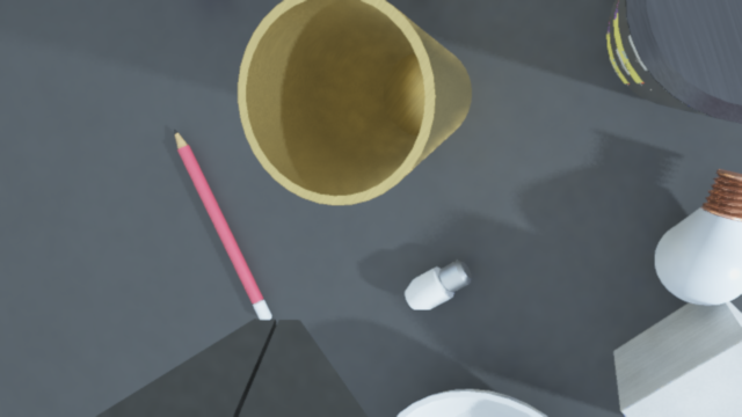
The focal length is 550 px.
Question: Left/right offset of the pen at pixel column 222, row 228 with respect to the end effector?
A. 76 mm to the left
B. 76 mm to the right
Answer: A. 76 mm to the left

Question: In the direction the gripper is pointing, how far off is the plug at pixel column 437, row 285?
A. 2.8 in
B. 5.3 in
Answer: B. 5.3 in

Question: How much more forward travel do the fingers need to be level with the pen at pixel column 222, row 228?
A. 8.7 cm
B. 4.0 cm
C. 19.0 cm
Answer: C. 19.0 cm

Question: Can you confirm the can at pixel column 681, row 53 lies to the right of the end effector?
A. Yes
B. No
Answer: A. Yes

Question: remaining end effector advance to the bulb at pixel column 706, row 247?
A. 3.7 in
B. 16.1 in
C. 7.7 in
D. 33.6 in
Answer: A. 3.7 in

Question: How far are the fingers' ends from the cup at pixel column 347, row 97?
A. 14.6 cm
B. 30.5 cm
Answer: A. 14.6 cm

